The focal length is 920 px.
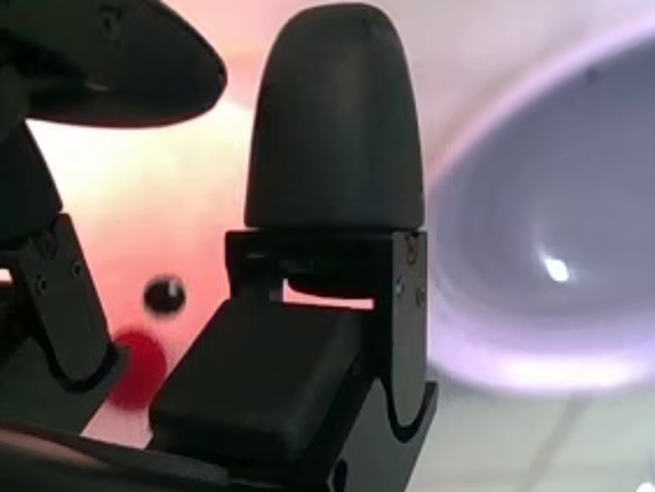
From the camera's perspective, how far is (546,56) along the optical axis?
0.972 feet

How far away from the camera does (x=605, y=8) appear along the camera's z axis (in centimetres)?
28.7

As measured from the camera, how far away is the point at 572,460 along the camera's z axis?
506mm

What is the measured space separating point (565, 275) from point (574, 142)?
0.236 ft

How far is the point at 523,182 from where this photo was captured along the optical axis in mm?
332

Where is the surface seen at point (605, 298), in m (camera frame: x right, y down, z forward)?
(0.116, 0.022, 0.384)

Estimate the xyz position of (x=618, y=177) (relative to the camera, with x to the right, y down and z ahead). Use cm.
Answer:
(10.7, -2.5, 33.9)

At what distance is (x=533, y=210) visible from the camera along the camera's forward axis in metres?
0.344

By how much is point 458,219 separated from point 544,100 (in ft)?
0.174

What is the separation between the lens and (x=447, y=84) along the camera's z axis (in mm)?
298

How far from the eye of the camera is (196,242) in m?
0.329

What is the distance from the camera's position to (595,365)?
1.254ft

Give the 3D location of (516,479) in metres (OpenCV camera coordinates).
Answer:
(0.106, 0.131, 0.509)

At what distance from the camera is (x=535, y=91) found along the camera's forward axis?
29.5 centimetres
